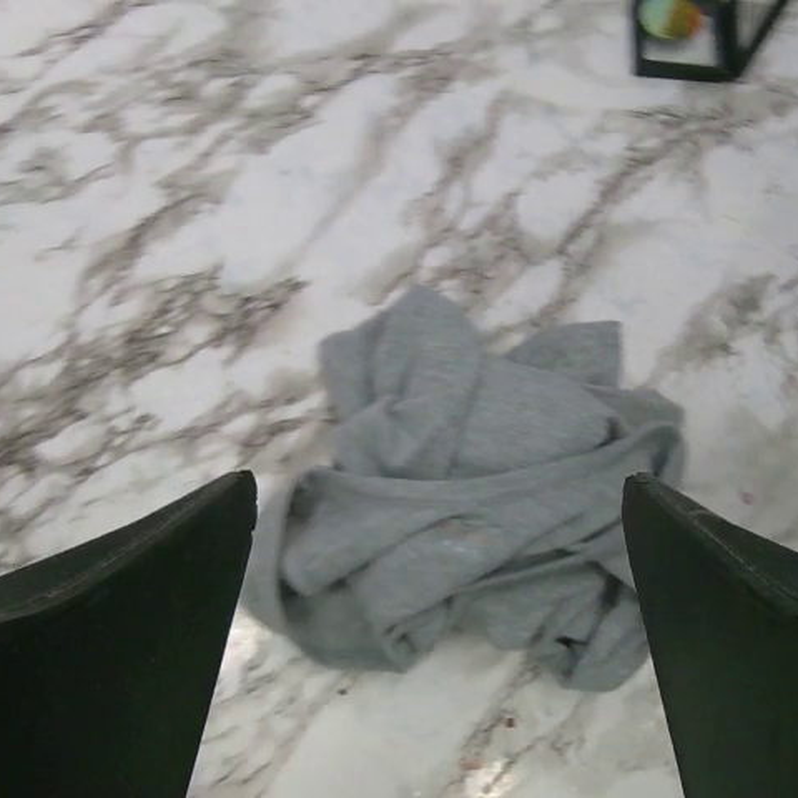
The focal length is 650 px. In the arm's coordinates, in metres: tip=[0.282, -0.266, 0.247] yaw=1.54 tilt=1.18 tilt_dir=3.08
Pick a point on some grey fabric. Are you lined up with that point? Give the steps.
Grey fabric: at (463, 511)
Spot straight below the gripper: (425, 550)
Offset right in the image ≈ 0.016 m
Offset up in the image ≈ 0.018 m
Image right, in the arm's axes = (cos(yaw), sin(yaw)) = (cos(1.54), sin(1.54)) = (0.031, 1.000)
Image up, in the arm's axes = (-sin(yaw), cos(yaw)) = (-1.000, 0.031)
Move = offset right * image right + offset up * image up = 0.016 * (0.031, 1.000) + 0.018 * (-1.000, 0.031) = (-0.018, 0.017) m
Goal = tip + move = (0.282, -0.266) + (-0.018, 0.017) = (0.264, -0.249) m
Length of the move = sqrt((-0.018)^2 + 0.017^2) = 0.025 m
Lined up (within 0.02 m)? 0.025 >= 0.02, so no
